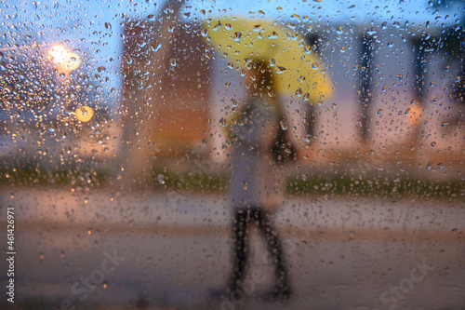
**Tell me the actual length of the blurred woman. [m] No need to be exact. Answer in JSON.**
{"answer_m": 1.6}

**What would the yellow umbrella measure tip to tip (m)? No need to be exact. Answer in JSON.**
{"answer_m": 1.0}

